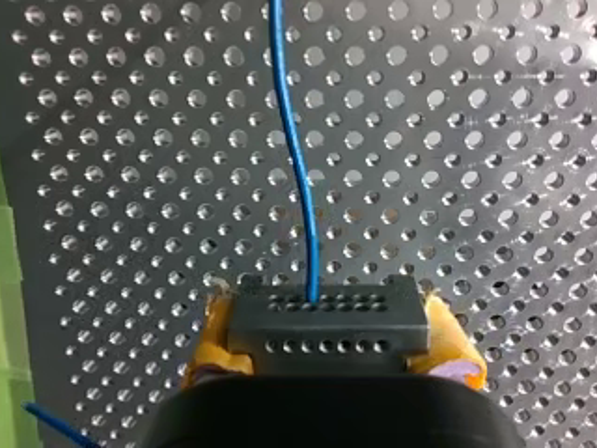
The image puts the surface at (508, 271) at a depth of 29.8 centimeters.
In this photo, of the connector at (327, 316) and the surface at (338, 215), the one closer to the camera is the connector at (327, 316).
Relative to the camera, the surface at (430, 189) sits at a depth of 28.9 centimeters.
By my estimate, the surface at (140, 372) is 34.7 centimeters from the camera.
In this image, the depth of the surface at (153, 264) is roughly 32.4 centimeters.
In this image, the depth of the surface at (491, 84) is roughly 27.0 centimeters.
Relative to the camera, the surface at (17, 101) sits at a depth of 30.4 centimeters.
